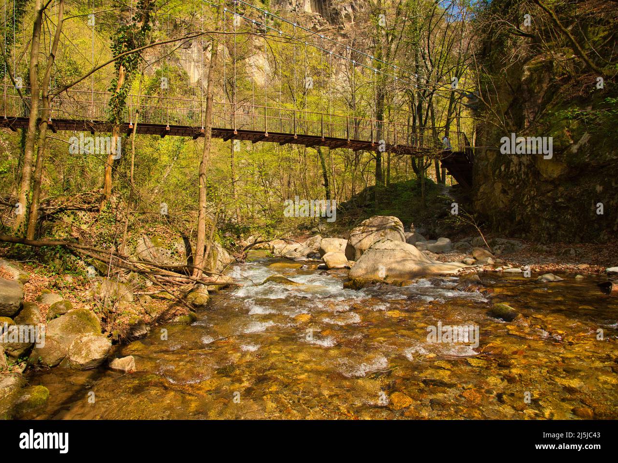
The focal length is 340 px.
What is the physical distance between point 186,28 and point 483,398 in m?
5.90

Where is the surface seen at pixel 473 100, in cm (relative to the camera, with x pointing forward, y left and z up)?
(1446, -696, 555)

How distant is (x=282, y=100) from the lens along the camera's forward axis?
18145 mm

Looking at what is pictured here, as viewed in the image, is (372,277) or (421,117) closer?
(372,277)

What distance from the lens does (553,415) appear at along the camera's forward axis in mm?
2693

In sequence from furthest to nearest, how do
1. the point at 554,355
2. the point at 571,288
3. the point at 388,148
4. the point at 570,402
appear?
1. the point at 388,148
2. the point at 571,288
3. the point at 554,355
4. the point at 570,402

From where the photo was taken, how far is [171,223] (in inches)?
287

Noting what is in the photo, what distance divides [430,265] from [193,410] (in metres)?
6.49

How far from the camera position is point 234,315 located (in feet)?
18.9

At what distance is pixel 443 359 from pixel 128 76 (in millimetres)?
7962

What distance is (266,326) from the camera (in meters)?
5.18

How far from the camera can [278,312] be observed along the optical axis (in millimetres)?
5830

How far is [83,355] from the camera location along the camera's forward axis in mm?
3736

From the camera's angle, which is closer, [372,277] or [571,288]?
[571,288]

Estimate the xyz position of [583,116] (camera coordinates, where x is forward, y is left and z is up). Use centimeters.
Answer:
(724, -583, 244)

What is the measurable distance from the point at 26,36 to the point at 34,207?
6.11 m

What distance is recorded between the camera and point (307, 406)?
9.86ft

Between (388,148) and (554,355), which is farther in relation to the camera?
(388,148)

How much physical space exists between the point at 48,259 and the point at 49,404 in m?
2.59

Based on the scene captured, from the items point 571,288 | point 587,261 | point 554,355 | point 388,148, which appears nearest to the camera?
point 554,355

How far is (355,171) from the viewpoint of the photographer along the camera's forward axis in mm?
18587

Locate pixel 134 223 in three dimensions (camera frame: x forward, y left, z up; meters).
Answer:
(6.33, 3.23, 0.15)

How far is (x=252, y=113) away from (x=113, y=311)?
31.7 feet
